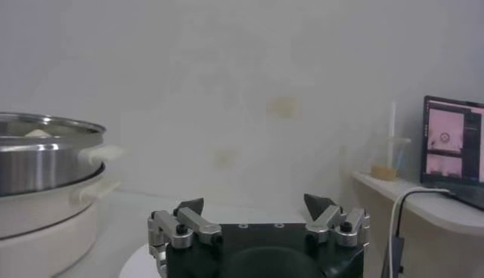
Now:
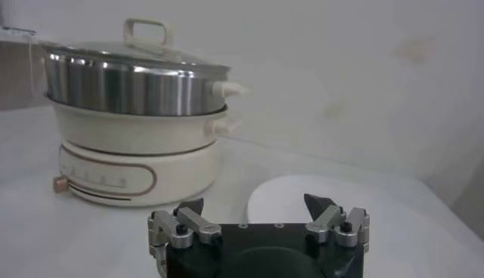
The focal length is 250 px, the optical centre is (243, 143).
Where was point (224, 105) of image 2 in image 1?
[99, 167]
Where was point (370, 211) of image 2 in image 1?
hidden
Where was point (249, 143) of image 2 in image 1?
[145, 195]
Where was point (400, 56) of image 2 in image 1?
[273, 114]
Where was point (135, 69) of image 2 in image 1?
out of view
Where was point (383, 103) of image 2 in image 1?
[264, 153]
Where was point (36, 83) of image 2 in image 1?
out of view
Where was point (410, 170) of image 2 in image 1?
[291, 209]
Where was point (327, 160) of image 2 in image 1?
[222, 207]
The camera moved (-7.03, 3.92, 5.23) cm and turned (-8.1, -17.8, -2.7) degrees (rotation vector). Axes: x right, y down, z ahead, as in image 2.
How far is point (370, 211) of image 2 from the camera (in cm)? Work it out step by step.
In image 1: hidden, so can't triangulate
Estimated depth ≈ 45.1 cm
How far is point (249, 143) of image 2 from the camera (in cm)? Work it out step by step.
In image 1: (145, 195)
Lens distortion: small
Corrected for the turn = (145, 195) rotated by (8.1, 17.8, 2.7) degrees = (227, 154)
Parallax in x = 227 - 249 = -22 px
Pixels from centre = 227 - 243 = -16 px
Depth = (focal length * move right - pixels from centre * move ahead) / parallax = (250 * (-7.03) - (-16) * 5.23) / (-22) = (-1757.5 - (-83.68)) / (-22) = -1673.82 / (-22) = 76.1 cm
